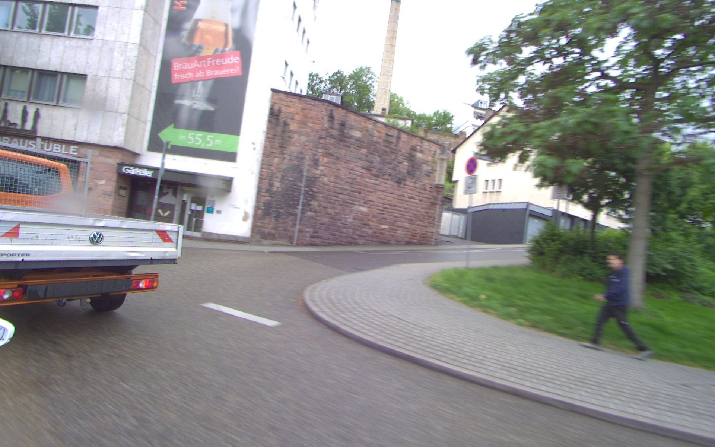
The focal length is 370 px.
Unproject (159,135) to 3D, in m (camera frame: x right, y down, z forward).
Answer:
(-10.13, -4.78, 18.69)

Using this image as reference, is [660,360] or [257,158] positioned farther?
[257,158]

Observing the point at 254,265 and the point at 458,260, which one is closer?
the point at 254,265

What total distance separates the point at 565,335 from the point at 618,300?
123 centimetres

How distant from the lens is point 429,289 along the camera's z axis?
908 cm

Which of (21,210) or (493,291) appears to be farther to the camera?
(493,291)

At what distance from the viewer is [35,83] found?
18099mm

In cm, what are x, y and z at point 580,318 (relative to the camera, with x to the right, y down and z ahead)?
(457, 169, 758)

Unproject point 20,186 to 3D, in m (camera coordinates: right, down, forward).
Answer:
(-4.25, -0.57, 4.60)

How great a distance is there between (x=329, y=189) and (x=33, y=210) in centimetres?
1425

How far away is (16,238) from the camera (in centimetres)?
289

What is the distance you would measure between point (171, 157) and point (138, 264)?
55.6ft

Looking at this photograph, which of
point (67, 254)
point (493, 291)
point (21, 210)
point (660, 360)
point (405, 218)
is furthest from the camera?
point (405, 218)

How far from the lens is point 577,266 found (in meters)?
12.7

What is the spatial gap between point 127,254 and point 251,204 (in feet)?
48.9

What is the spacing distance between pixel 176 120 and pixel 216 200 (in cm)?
451

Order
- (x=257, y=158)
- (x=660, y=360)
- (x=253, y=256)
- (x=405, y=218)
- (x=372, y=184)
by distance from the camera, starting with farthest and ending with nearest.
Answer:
(x=405, y=218)
(x=372, y=184)
(x=257, y=158)
(x=253, y=256)
(x=660, y=360)

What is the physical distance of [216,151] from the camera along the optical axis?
60.4 ft

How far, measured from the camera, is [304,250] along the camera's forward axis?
16.8m

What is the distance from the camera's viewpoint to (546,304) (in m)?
8.66

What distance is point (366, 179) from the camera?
1977 cm

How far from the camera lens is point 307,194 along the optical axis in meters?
18.2

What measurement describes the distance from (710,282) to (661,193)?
11.5ft
